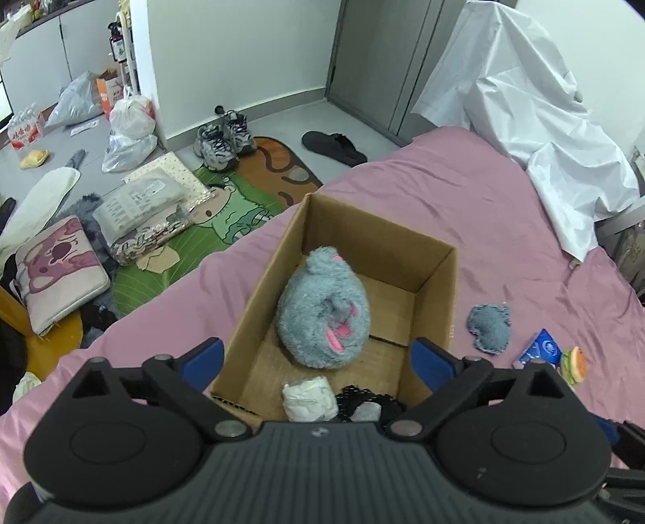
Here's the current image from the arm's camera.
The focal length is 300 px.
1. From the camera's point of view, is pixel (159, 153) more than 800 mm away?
Yes.
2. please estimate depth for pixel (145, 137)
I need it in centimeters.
98.7 cm.
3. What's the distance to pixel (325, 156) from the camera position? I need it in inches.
46.8 in.
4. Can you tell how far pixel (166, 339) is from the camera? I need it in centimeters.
27.5 cm.
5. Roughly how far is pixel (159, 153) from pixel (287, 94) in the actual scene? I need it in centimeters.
70.3 cm.
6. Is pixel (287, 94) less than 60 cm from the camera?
No.
